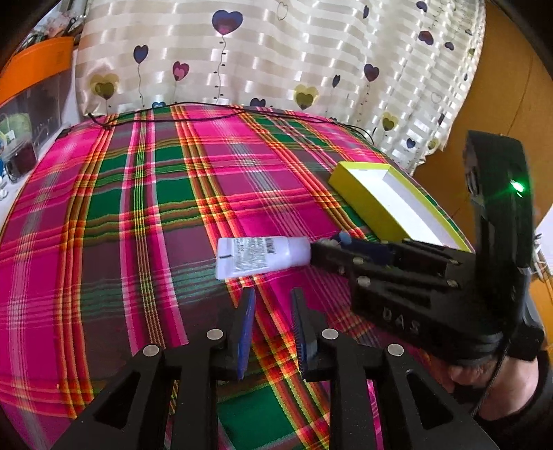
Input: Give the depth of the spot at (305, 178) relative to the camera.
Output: 266 mm.
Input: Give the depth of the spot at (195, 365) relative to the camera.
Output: 62 mm.
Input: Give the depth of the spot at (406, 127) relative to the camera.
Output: 705 mm.
